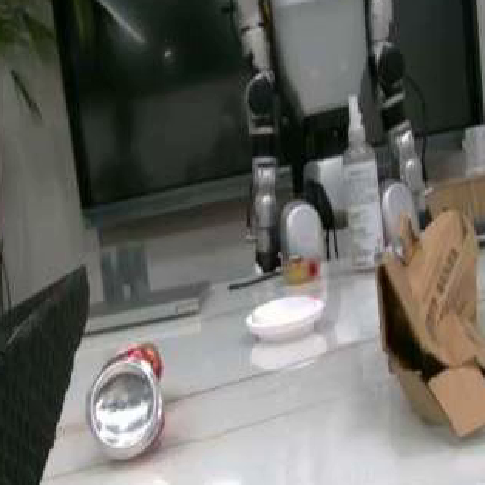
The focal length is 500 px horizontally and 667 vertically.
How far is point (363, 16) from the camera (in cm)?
104.5
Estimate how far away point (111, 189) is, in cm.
236.8
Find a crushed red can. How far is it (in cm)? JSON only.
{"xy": [125, 419], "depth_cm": 34.6}
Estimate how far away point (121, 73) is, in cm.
230.3
